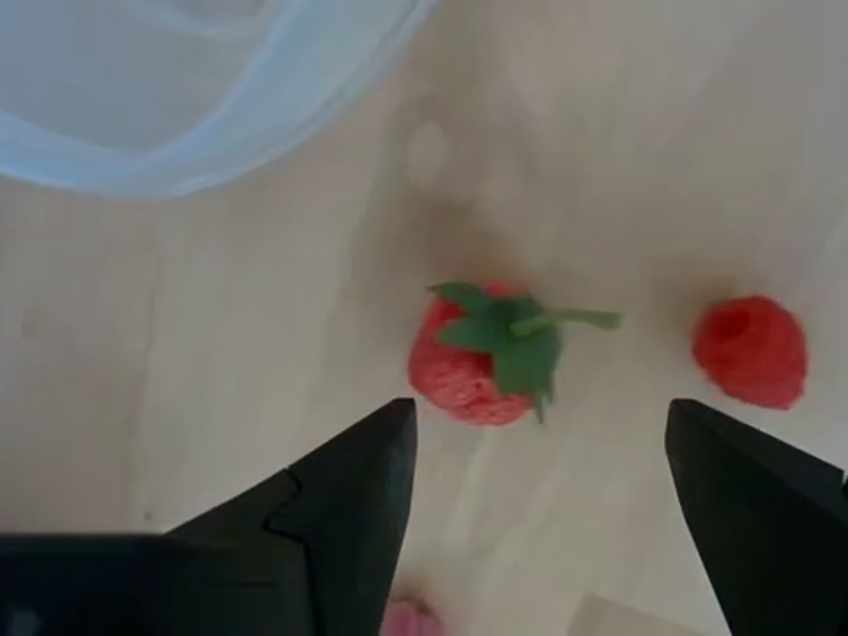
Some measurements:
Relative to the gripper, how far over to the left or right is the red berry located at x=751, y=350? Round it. 5 centimetres right
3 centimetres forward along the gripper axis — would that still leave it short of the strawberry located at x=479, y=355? No
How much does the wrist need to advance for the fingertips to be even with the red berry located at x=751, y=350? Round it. Approximately 2 centimetres
